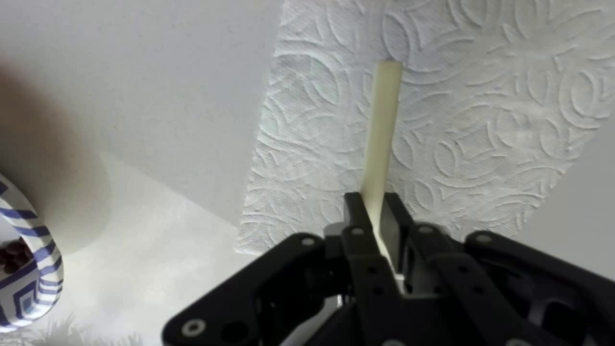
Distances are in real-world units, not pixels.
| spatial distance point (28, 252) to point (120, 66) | 14.8 centimetres. |
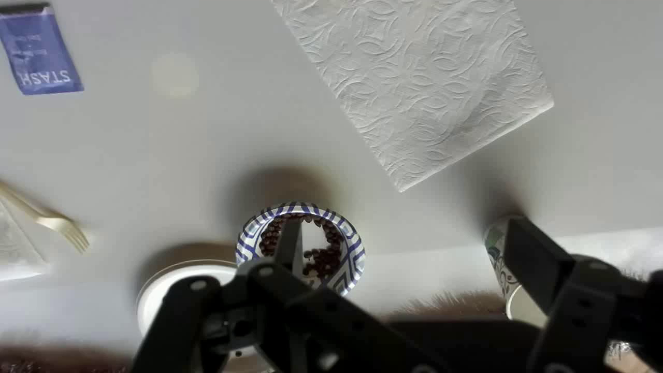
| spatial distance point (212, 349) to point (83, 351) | 61.7 centimetres. |
